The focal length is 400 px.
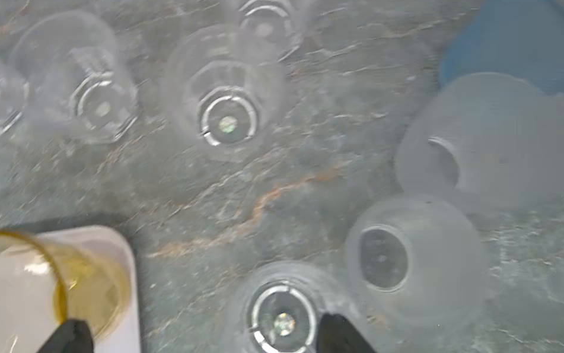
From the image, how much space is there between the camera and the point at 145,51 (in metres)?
0.351

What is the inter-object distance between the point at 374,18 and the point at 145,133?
230 millimetres

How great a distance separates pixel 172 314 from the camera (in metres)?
0.320

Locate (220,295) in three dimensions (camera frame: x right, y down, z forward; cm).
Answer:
(-5.1, 8.5, 32.5)

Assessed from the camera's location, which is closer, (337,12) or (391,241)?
(391,241)

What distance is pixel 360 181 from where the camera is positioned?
0.348 metres

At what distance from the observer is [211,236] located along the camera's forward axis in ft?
1.087

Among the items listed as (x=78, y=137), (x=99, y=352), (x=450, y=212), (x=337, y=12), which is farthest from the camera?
(x=337, y=12)

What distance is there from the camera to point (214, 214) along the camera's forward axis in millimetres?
334

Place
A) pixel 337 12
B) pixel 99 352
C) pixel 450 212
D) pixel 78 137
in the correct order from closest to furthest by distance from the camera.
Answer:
pixel 450 212
pixel 99 352
pixel 78 137
pixel 337 12

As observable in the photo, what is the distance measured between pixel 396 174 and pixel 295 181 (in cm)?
8.0

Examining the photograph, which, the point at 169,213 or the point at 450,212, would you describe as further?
the point at 169,213

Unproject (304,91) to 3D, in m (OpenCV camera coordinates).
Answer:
(0.018, -0.072, 0.356)

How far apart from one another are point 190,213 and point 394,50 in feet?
0.732

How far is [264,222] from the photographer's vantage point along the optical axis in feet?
1.103

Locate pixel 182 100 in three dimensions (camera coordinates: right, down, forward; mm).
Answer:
(-90, -64, 345)

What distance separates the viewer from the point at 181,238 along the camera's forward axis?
1.079ft

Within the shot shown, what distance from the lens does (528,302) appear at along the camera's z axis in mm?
343

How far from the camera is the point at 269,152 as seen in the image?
0.345 meters

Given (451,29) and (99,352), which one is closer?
(99,352)

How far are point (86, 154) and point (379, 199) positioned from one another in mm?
252

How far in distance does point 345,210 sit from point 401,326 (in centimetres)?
8.3

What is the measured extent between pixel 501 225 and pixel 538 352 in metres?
0.079
